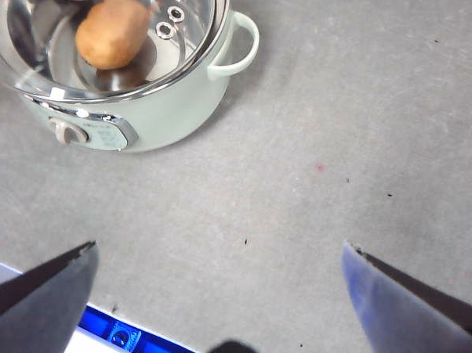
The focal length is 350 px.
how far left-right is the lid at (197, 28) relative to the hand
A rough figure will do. left: 34 mm
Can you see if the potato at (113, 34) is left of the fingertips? yes
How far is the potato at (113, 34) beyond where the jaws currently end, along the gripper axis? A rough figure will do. 288 mm
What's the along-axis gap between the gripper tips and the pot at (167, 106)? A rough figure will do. 238 mm
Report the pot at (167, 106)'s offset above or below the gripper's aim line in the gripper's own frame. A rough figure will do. up: 17 mm
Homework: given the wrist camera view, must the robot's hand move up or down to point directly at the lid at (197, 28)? up
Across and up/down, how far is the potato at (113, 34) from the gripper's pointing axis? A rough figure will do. left: 118 mm; up: 83 mm
